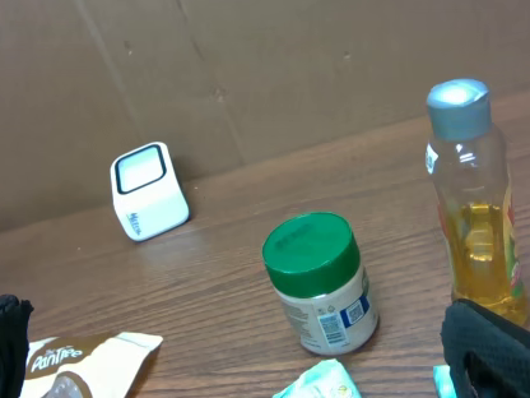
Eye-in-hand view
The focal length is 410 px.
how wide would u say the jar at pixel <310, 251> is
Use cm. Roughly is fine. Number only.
6
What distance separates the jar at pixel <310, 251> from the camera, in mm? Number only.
276
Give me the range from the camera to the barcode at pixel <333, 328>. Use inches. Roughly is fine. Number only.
11
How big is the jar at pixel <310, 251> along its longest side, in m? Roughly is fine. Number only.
0.10
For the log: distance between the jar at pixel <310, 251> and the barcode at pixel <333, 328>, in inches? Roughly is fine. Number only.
2
